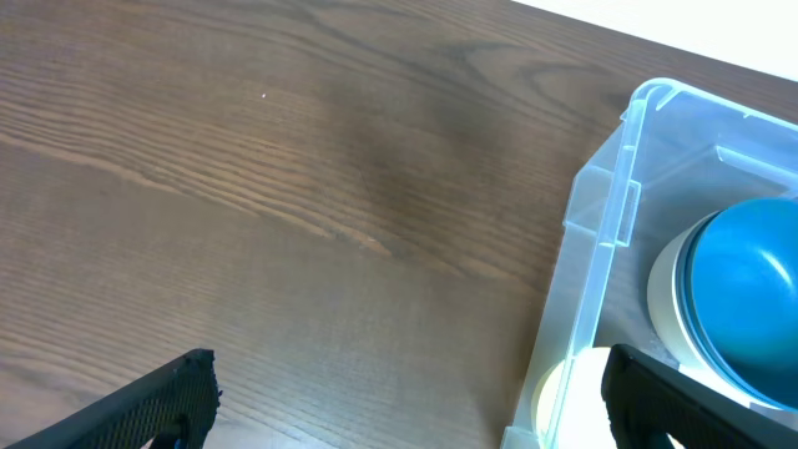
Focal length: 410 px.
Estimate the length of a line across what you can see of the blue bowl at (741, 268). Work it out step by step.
True span ≈ 14.8 cm
Edges: (740, 203), (740, 388)
Span in pixels = 388 − 203 = 185 px
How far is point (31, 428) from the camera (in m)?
0.33
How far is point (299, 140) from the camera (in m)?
0.42
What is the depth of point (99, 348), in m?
0.35
